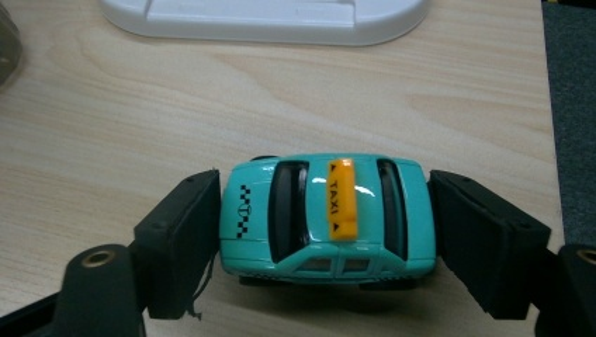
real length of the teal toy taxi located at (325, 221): 5.5 cm
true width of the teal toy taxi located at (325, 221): 3.2 cm
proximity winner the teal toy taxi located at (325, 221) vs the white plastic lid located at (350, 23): the teal toy taxi
